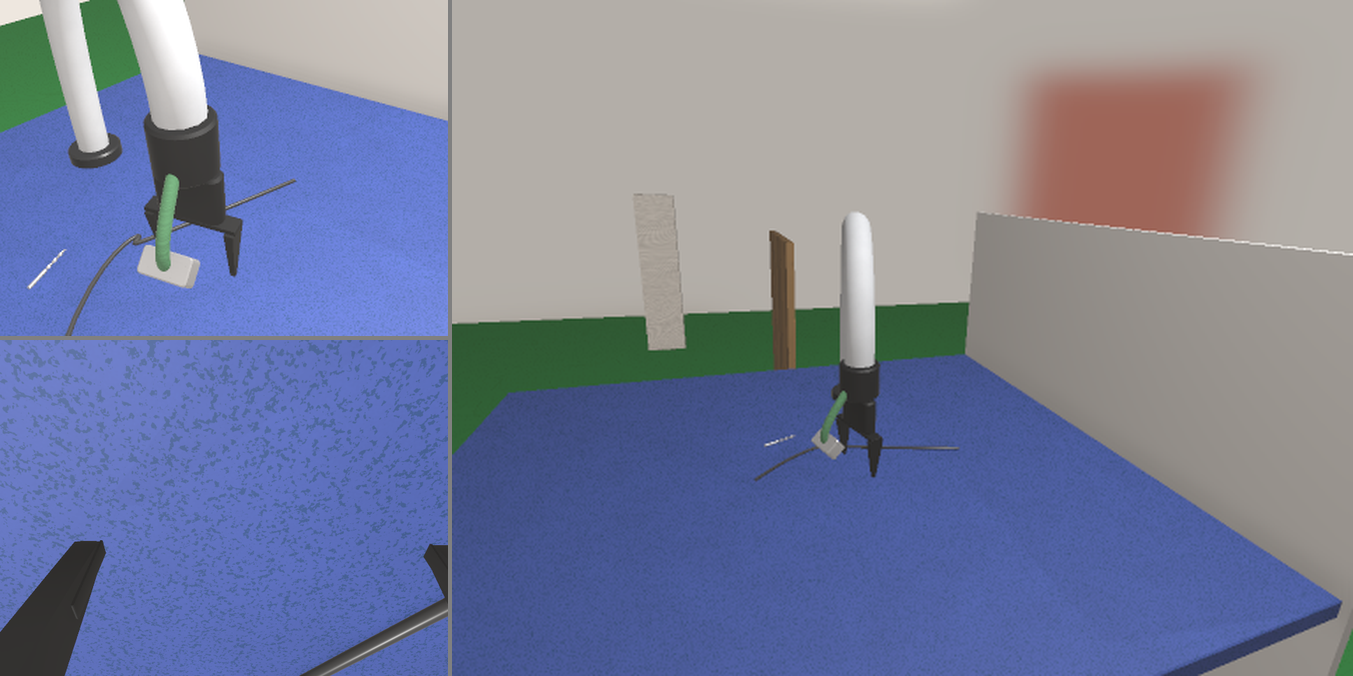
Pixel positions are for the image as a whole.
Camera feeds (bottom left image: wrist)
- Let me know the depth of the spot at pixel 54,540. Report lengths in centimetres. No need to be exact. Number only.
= 10
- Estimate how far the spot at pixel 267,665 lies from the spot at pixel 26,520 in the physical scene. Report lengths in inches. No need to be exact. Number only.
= 5
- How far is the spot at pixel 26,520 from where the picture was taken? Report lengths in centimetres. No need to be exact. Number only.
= 10
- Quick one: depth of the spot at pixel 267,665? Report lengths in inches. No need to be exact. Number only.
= 6
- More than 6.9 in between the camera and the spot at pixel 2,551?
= no
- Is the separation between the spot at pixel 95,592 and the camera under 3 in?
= no
